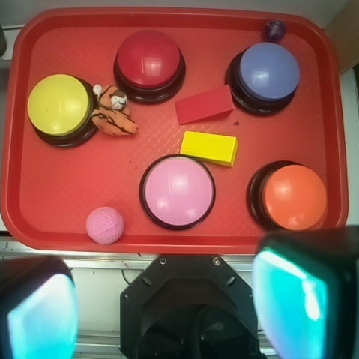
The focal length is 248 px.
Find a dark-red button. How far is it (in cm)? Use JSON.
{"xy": [150, 60], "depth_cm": 27.4}
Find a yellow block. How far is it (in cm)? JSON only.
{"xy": [209, 148], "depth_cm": 28.5}
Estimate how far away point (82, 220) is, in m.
0.294
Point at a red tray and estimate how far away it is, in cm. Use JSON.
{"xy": [59, 202], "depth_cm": 29.6}
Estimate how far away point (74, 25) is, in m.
0.317
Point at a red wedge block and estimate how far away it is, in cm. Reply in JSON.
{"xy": [203, 104], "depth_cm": 28.9}
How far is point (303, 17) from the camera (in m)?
0.304
